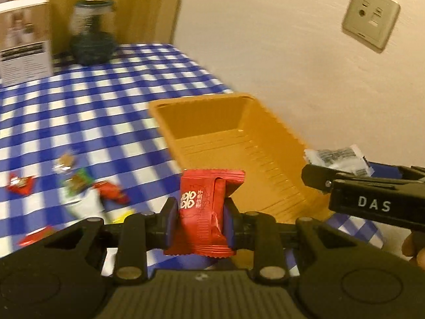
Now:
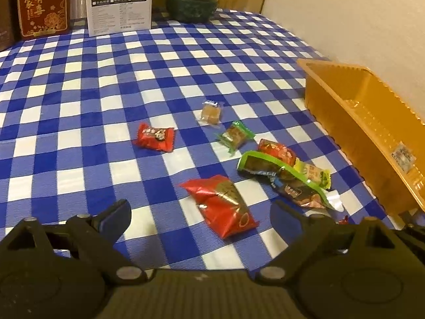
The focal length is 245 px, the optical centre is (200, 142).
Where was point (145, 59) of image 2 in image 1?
[36, 110]
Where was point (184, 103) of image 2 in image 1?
[51, 153]
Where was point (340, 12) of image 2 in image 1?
[235, 37]
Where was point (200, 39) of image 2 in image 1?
[90, 83]
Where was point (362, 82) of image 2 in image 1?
[243, 110]
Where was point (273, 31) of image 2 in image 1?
[174, 63]
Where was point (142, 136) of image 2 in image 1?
[10, 183]
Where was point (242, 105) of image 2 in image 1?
[98, 151]
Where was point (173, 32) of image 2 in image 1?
[70, 78]
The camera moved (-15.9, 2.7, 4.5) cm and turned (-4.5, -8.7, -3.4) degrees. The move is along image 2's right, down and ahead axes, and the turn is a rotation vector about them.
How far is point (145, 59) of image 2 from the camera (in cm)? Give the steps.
Match in image 1: (36, 110)
Lens distortion: too large to triangulate
Depth by eye ≈ 38.5 cm
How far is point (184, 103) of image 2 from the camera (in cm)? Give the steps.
Match in image 1: (51, 153)
Lens distortion: too large to triangulate
Depth by eye ≈ 31.5 cm
